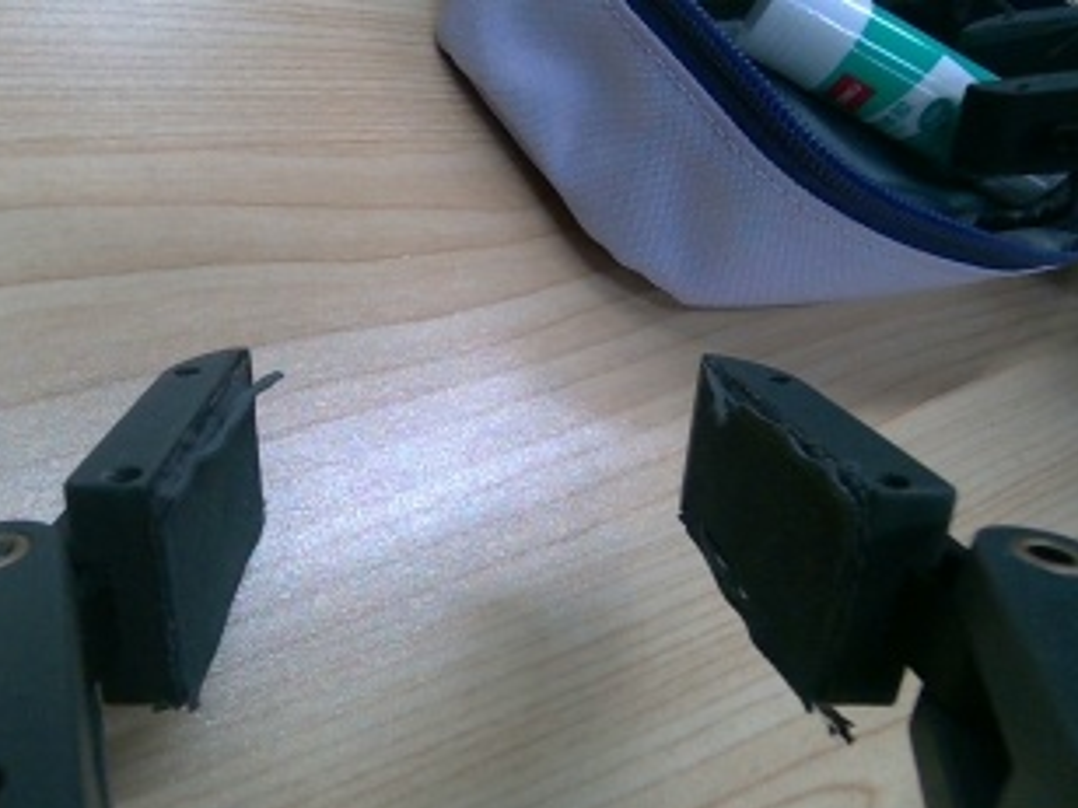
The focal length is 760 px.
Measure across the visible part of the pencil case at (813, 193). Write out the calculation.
Actual span ≈ 12.7 cm
Edge pixels: (470, 79), (1041, 270)
Apparent span = √((1041 − 470)² + (270 − 79)²) = 602 px
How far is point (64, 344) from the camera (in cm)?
10.8
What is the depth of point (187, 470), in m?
0.071
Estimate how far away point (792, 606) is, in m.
0.080
